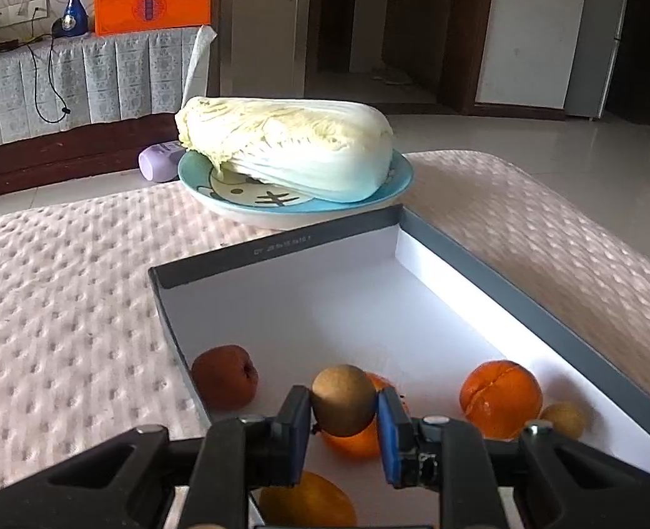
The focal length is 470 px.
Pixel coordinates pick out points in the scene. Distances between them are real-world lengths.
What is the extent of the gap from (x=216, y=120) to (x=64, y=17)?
159.6 centimetres

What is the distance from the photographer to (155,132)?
5.084 ft

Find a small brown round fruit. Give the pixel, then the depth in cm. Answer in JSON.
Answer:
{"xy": [343, 400], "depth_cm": 14.1}

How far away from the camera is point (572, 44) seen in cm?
249.9

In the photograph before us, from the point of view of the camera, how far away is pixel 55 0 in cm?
144.2

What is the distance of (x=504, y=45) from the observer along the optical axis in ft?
7.702

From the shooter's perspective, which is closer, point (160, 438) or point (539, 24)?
point (160, 438)

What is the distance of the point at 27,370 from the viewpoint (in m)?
0.226

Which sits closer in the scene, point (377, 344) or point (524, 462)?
point (524, 462)

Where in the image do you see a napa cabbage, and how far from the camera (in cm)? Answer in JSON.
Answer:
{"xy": [282, 144], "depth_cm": 36.6}

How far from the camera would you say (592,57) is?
8.699 ft

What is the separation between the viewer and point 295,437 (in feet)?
0.347

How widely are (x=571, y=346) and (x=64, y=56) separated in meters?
1.625

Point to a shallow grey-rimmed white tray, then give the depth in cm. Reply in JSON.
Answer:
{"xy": [282, 254], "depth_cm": 28.3}

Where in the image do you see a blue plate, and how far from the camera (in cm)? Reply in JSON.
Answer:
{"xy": [399, 182], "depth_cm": 38.9}

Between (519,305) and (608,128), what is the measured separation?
3.544m

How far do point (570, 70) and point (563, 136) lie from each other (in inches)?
21.43

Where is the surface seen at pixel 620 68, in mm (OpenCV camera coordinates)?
(2405, -1658, 3031)

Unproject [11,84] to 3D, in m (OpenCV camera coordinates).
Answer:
(-1.066, -0.623, 1.233)

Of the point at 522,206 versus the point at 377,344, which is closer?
the point at 377,344

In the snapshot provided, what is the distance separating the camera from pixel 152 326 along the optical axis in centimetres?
26.6
